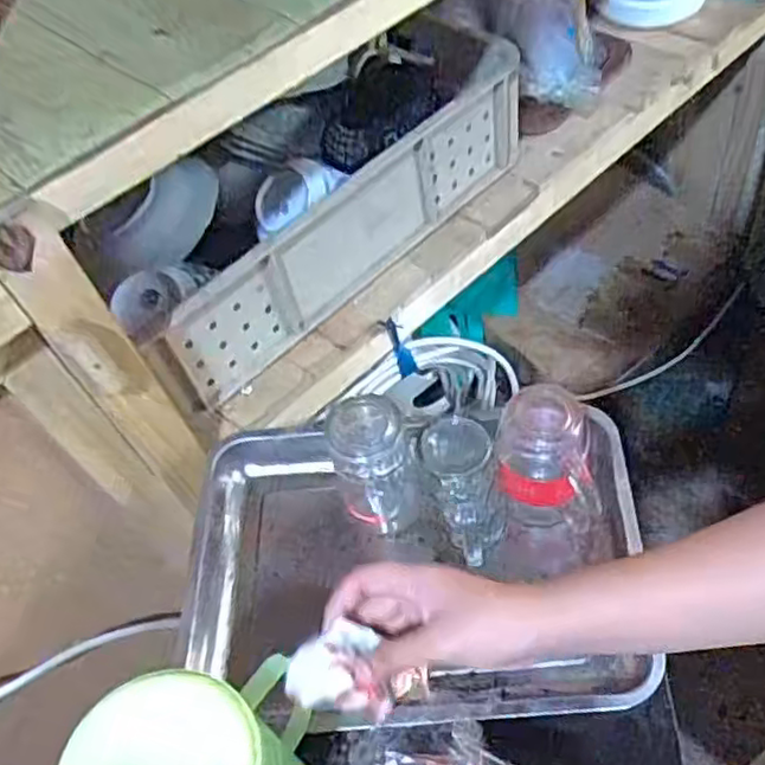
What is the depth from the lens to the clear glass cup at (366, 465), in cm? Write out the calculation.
Opposite edges: (356, 396), (393, 536)
Physical span parallel to the image plane ≈ 12.6 cm
Span in the image = sqrt((393 - 356)^2 + (536 - 396)^2) = 145 px
Focal length ≈ 740 px
Depth = focal length * physical span / span in the image = 740 * 12.6 / 145 = 64.3 cm
